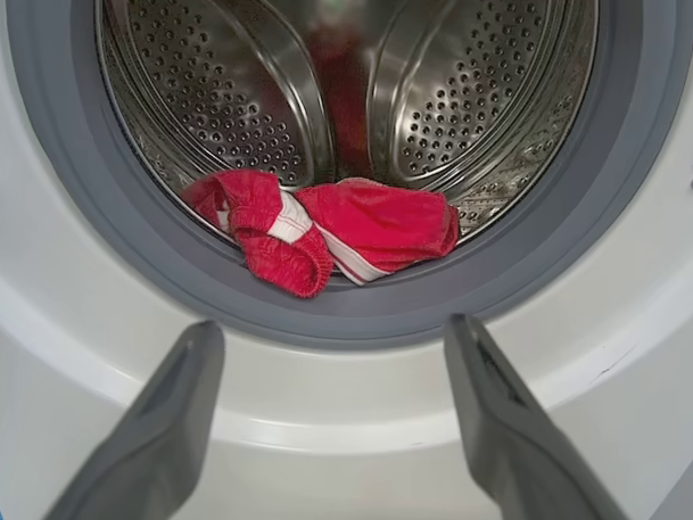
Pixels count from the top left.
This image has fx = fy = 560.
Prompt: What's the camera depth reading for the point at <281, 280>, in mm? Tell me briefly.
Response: Close to 367 mm.

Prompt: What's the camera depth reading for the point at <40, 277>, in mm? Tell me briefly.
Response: Close to 315 mm.

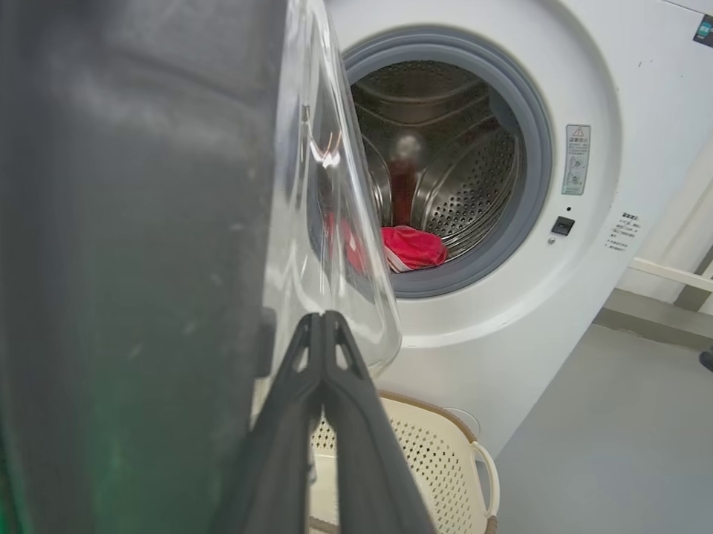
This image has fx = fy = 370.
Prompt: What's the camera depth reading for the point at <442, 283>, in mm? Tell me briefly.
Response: Close to 521 mm.

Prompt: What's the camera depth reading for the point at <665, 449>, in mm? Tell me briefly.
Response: Close to 827 mm.

